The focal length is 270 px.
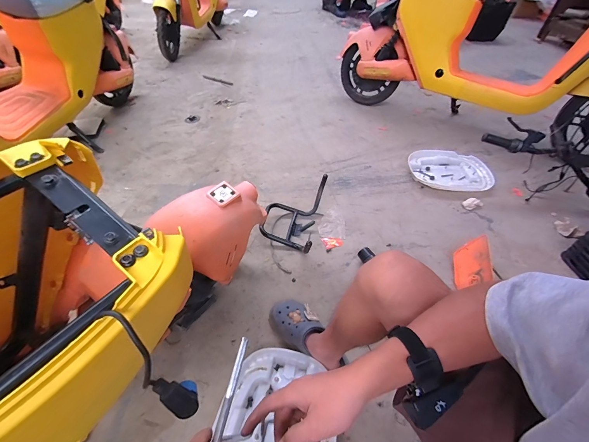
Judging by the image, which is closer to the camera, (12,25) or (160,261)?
(160,261)

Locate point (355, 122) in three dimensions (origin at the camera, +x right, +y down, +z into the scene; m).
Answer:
(0.368, -0.590, 1.629)

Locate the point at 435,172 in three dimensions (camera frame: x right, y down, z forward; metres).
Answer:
(0.665, -0.227, 1.280)

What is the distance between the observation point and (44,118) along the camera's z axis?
1167mm

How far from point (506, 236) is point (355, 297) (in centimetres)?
90.2

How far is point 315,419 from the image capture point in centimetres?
28.7

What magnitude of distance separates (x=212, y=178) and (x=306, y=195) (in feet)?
1.48

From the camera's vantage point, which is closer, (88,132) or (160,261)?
(160,261)

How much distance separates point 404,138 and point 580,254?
89.6cm

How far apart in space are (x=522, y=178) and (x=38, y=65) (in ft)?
7.63

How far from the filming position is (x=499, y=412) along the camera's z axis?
0.33 metres

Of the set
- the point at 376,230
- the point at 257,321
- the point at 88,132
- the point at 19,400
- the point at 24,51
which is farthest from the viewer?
the point at 88,132

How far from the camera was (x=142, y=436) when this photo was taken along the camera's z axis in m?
0.63

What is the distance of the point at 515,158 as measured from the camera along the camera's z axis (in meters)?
1.36

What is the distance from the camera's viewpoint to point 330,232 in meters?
1.04

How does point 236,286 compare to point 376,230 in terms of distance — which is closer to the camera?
point 236,286

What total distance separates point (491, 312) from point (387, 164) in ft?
3.67

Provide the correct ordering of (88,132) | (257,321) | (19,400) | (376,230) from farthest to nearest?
1. (88,132)
2. (376,230)
3. (257,321)
4. (19,400)

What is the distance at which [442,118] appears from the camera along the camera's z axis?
1.73 m

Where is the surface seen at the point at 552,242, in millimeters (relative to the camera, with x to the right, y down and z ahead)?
(971, 81, 1026)

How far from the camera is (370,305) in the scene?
0.46 metres

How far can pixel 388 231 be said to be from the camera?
104.6 centimetres

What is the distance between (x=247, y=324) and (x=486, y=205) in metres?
1.06
